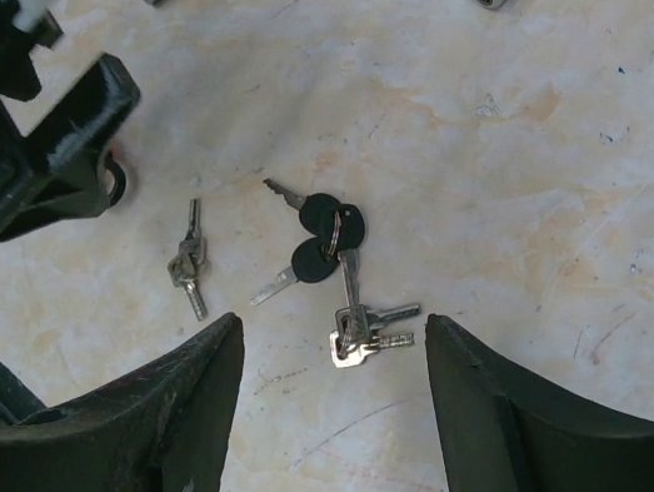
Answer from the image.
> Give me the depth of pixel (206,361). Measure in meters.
Estimated at 0.109 m.
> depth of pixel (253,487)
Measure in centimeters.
Looks like 24.1 cm.
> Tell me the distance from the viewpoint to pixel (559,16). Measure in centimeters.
Looks like 23.9 cm.
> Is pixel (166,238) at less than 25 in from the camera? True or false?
true
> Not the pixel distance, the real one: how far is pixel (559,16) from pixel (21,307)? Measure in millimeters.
approx 364 mm
